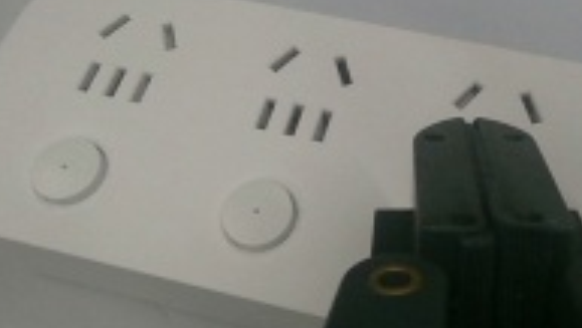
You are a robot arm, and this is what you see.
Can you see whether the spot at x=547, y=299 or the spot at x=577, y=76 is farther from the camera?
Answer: The spot at x=577, y=76.
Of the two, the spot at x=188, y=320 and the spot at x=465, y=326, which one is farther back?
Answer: The spot at x=188, y=320.
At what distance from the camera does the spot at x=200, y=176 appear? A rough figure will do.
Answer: Around 6 inches.
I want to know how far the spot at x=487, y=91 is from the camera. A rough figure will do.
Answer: Around 5 inches.
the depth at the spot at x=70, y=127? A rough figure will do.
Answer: Around 6 inches.
